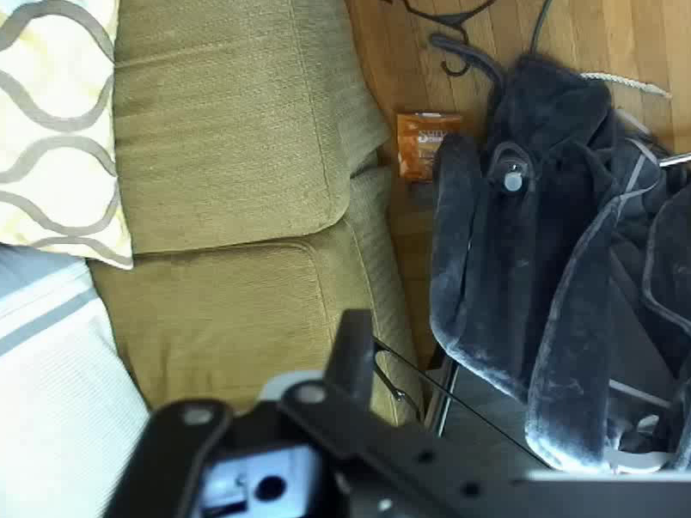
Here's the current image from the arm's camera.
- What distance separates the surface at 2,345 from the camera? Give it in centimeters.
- approximately 109.7 centimeters
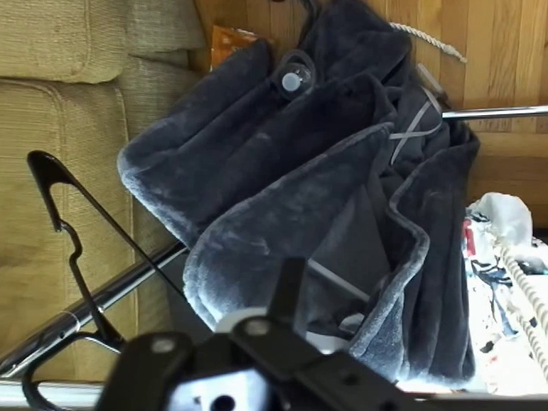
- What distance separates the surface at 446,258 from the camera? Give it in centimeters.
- approximately 60.3 centimeters
